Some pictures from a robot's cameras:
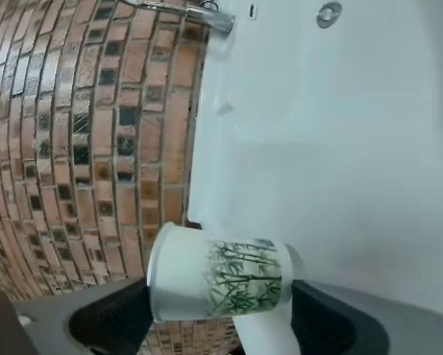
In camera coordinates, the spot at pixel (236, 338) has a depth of 676 mm.
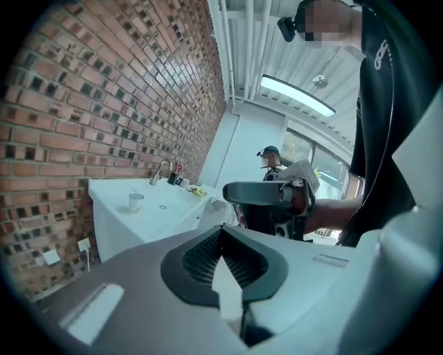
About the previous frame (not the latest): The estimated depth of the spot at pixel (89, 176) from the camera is 344 mm.
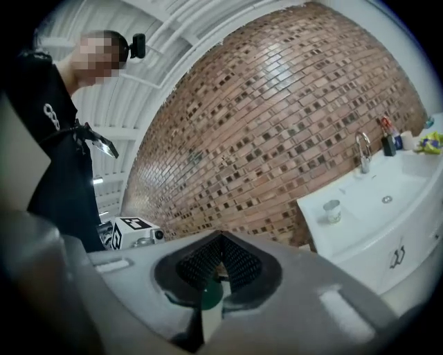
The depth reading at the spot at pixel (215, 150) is 845 mm.
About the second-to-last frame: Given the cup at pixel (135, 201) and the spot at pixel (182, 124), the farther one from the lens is the spot at pixel (182, 124).
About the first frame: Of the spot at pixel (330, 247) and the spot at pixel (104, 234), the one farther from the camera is the spot at pixel (104, 234).
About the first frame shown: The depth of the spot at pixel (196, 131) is 399 mm.
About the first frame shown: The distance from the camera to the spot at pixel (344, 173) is 96 mm.
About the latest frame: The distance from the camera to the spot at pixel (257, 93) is 614 mm.
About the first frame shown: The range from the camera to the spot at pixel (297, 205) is 132 mm.
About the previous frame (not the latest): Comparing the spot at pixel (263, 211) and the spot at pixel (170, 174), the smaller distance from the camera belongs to the spot at pixel (263, 211).
